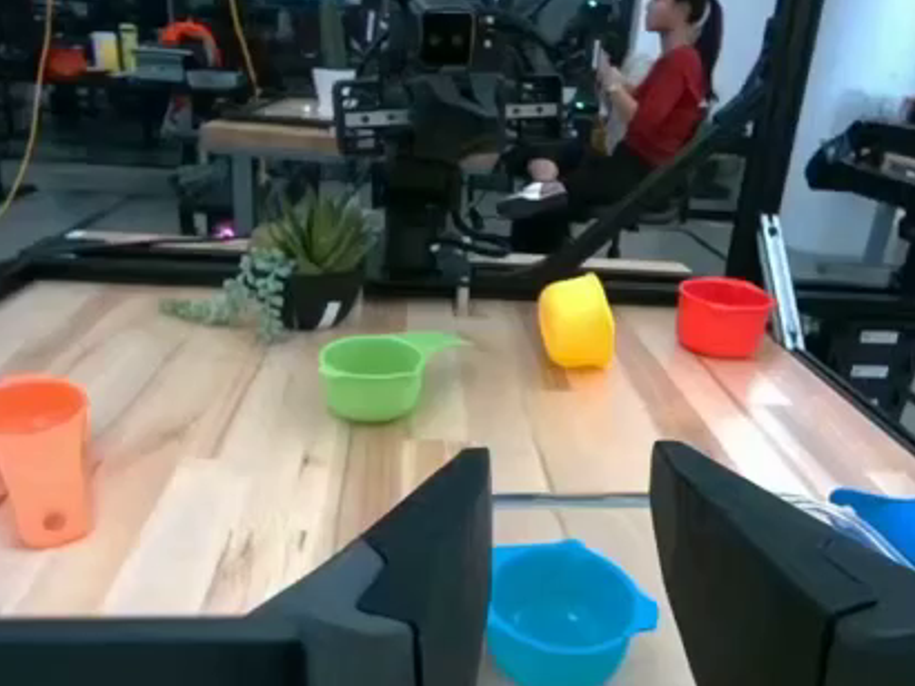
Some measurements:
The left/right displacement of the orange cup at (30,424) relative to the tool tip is 289 mm left.
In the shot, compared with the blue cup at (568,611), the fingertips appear higher.
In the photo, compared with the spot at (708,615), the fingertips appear higher.
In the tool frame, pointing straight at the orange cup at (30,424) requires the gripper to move down.
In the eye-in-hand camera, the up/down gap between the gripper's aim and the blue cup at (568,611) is 164 mm down.
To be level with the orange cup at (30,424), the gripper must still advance 282 mm.
